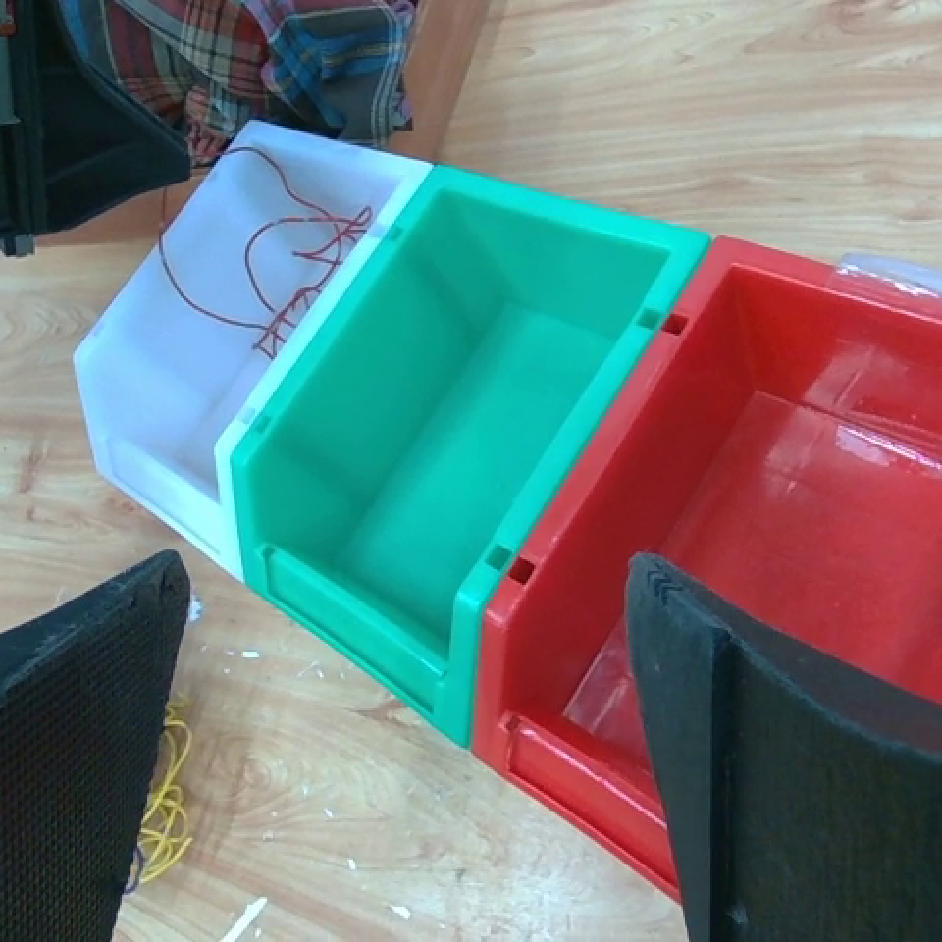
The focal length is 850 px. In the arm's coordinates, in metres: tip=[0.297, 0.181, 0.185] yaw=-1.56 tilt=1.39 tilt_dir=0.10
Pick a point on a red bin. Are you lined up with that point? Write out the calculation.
Red bin: at (856, 450)
Going straight down, the gripper lands at: (629, 747)
Gap right in the picture ≈ 0.091 m
Gap up in the picture ≈ 0.094 m
Picture right, in the arm's axes = (cos(yaw), sin(yaw)) = (cos(-1.56), sin(-1.56)) = (0.011, -1.000)
Picture up, in the arm's axes = (-sin(yaw), cos(yaw)) = (1.000, 0.011)
Move = gap right × picture right + gap up × picture up = 0.091 × (0.011, -1.000) + 0.094 × (1.000, 0.011) = (0.095, -0.090) m
Goal = tip + move = (0.297, 0.181) + (0.095, -0.090) = (0.392, 0.091) m
Length of the move = √(0.095² + (-0.090)²) = 0.131 m
Lined up (within 0.02 m)? 0.131 ≥ 0.02, so no
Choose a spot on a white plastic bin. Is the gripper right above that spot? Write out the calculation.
White plastic bin: at (175, 373)
Going straight down, the gripper lands at: (629, 747)
Gap right in the picture ≈ -0.197 m
Gap up in the picture ≈ 0.183 m
Picture right, in the arm's axes = (cos(yaw), sin(yaw)) = (cos(-1.56), sin(-1.56)) = (0.011, -1.000)
Picture up, in the arm's axes = (-sin(yaw), cos(yaw)) = (1.000, 0.011)
Move = gap right × picture right + gap up × picture up = -0.197 × (0.011, -1.000) + 0.183 × (1.000, 0.011) = (0.181, 0.199) m
Goal = tip + move = (0.297, 0.181) + (0.181, 0.199) = (0.478, 0.380) m
Length of the move = √(0.181² + 0.199²) = 0.269 m
Lined up (within 0.02 m)? 0.269 ≥ 0.02, so no
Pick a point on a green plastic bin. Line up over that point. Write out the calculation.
Green plastic bin: at (422, 426)
Going straight down, the gripper lands at: (629, 747)
Gap right in the picture ≈ -0.076 m
Gap up in the picture ≈ 0.142 m
Picture right, in the arm's axes = (cos(yaw), sin(yaw)) = (cos(-1.56), sin(-1.56)) = (0.011, -1.000)
Picture up, in the arm's axes = (-sin(yaw), cos(yaw)) = (1.000, 0.011)
Move = gap right × picture right + gap up × picture up = -0.076 × (0.011, -1.000) + 0.142 × (1.000, 0.011) = (0.141, 0.078) m
Goal = tip + move = (0.297, 0.181) + (0.141, 0.078) = (0.438, 0.259) m
Length of the move = √(0.141² + 0.078²) = 0.161 m
Lined up before the move (within 0.02 m)? 0.161 ≥ 0.02, so no
